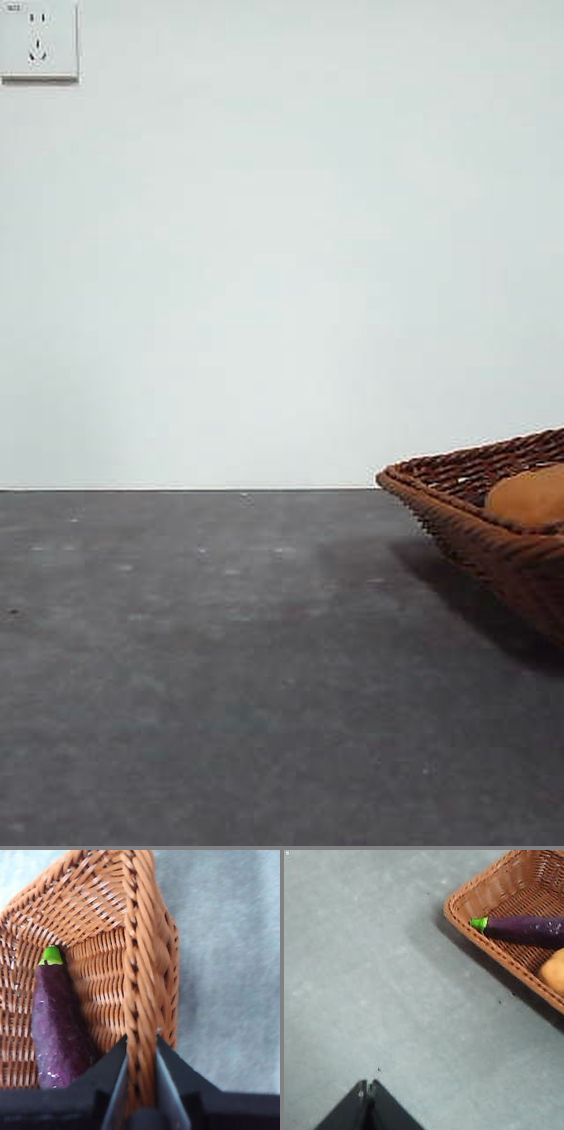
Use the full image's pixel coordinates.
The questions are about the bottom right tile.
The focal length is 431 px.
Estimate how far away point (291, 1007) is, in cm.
59.3
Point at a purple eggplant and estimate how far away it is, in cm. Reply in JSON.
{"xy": [541, 927], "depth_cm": 58.5}
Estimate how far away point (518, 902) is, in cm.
67.1
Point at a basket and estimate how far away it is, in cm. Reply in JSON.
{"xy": [511, 967], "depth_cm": 54.8}
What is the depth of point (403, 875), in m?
0.746
